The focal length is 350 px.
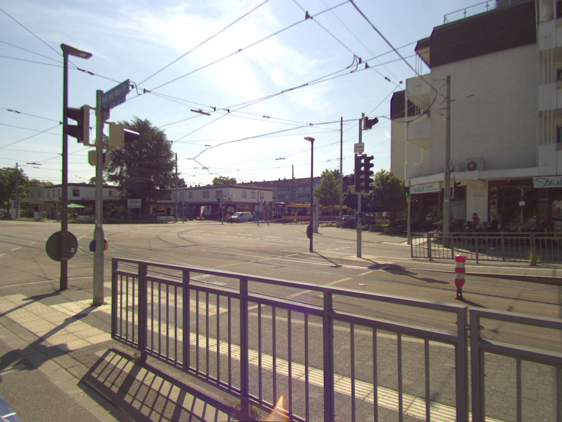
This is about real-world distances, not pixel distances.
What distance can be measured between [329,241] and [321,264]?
10806 mm

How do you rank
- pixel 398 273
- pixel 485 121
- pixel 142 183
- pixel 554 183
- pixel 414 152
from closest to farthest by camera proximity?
pixel 398 273, pixel 554 183, pixel 485 121, pixel 414 152, pixel 142 183

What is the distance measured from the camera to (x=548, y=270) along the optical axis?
989 centimetres

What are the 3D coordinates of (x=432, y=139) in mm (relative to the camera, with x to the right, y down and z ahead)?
(8986, -4141, 21547)

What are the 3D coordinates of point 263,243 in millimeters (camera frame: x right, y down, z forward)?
(-1021, 1756, 19605)

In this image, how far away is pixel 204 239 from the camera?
21353mm

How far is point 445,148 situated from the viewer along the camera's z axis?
21.1m

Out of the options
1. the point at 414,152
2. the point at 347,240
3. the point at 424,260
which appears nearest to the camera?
the point at 424,260

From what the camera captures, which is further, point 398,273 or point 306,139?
point 306,139

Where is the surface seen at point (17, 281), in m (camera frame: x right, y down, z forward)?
(-5.86, 1.53, 7.42)

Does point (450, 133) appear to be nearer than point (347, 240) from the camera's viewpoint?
Yes

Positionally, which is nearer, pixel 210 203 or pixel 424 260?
pixel 424 260

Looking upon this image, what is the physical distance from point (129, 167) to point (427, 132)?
50992mm

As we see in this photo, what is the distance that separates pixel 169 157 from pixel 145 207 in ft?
49.7

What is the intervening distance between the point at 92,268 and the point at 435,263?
10671mm

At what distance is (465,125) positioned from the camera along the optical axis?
20.5 meters

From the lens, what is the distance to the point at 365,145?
13.0m

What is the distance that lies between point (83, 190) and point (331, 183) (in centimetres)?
5080

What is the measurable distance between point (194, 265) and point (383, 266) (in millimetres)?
5870

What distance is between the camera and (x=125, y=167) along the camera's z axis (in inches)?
2361

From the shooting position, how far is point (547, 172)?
1695 cm

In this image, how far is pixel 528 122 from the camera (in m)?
18.9

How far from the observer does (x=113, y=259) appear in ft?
38.0
